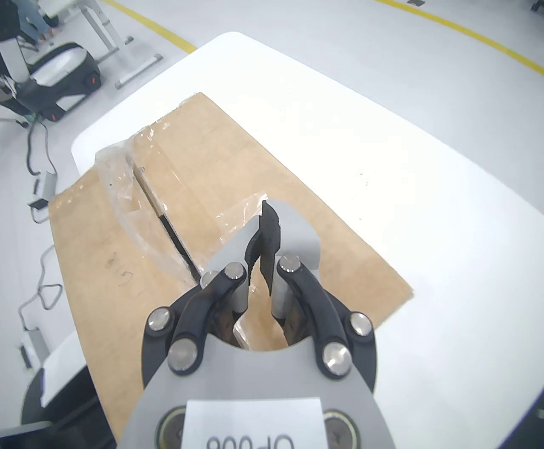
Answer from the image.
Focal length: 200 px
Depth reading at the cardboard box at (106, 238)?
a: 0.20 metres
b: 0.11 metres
a

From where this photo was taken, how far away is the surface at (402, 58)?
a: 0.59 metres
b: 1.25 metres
b

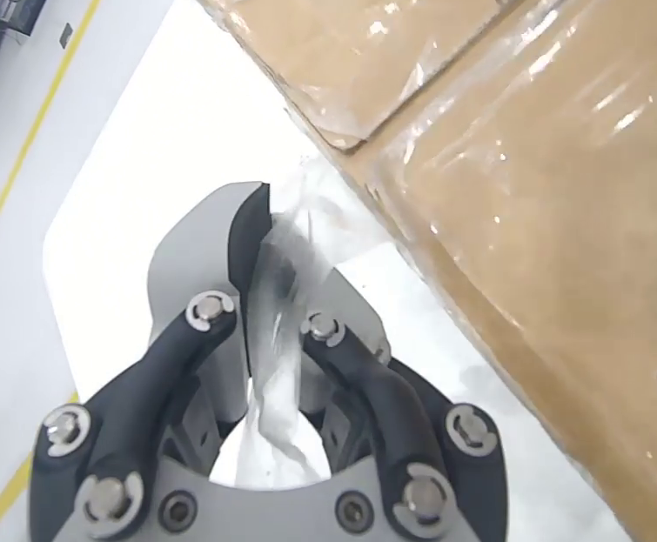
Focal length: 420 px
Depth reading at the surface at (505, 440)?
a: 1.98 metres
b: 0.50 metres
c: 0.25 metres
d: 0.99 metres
c

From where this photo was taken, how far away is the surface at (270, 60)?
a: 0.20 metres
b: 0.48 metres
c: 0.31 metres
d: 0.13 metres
d

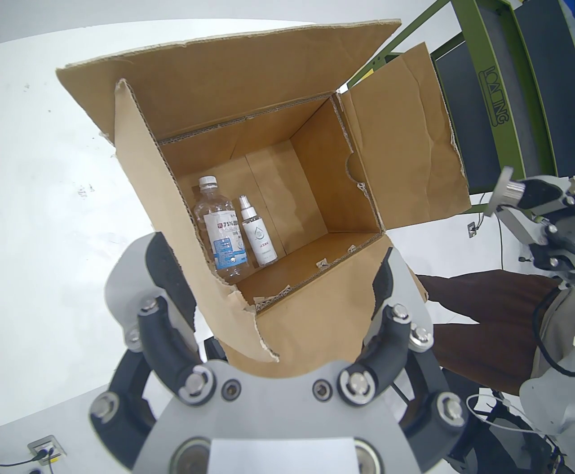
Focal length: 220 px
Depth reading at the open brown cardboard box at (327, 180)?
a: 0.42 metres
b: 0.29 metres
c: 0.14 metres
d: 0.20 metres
a

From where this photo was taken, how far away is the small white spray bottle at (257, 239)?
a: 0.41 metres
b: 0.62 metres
a

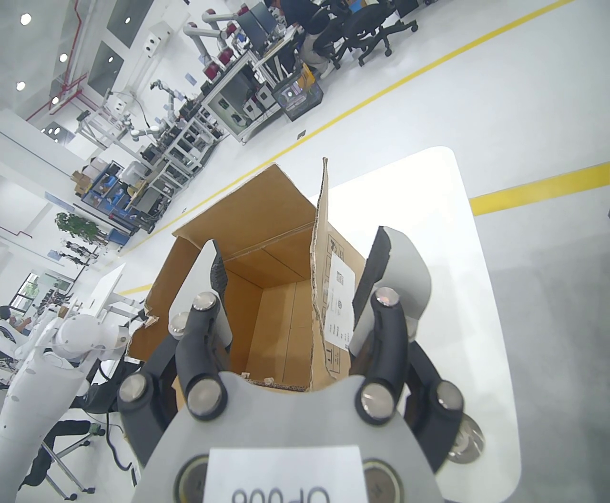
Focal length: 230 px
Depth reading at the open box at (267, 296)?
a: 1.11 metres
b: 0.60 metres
b

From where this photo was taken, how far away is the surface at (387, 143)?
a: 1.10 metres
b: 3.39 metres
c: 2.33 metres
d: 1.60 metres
d

